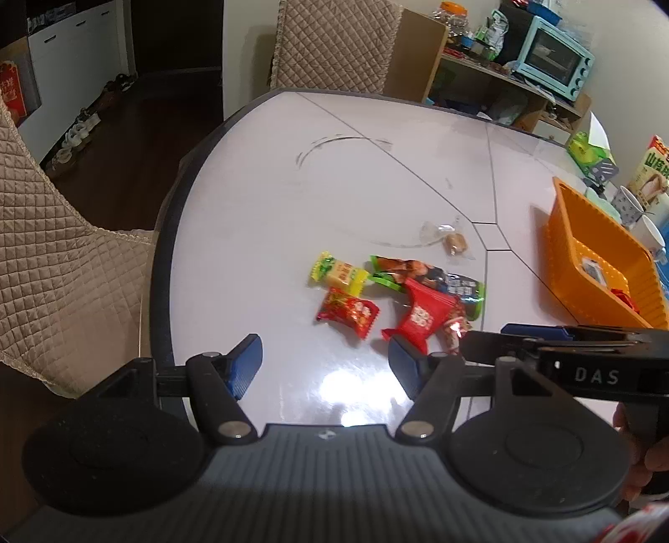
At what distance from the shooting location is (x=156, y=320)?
0.230 m

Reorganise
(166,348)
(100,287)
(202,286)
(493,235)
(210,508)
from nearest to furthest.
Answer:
1. (210,508)
2. (166,348)
3. (202,286)
4. (493,235)
5. (100,287)

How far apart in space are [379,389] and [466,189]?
0.316 meters

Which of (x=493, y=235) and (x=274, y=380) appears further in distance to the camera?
(x=493, y=235)

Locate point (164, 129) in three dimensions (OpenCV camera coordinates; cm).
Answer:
(-101.0, -84.1, 161.8)

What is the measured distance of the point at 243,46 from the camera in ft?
3.454

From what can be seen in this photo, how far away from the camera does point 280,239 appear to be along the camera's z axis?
0.978 feet

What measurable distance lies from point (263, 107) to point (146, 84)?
251.1cm

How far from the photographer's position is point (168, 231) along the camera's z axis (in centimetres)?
28.5

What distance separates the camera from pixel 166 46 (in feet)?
6.493

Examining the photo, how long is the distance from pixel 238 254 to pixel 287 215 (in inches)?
2.75

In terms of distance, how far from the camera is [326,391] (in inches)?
8.64

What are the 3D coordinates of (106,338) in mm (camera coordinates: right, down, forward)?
(-441, 148, 500)

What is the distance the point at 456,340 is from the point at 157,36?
308.3 cm

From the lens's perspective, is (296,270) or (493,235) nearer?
(296,270)

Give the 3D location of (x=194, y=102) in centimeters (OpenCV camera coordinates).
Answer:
(-93.8, -115.1, 185.1)

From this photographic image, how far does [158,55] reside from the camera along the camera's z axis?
6.652 ft

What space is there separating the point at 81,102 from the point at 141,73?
2.863 ft

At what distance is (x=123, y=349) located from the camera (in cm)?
49.6

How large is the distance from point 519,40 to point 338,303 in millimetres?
1370

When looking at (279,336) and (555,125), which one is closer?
(279,336)

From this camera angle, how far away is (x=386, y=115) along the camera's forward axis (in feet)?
1.652

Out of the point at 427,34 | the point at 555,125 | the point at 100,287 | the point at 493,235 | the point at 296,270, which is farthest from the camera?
the point at 555,125
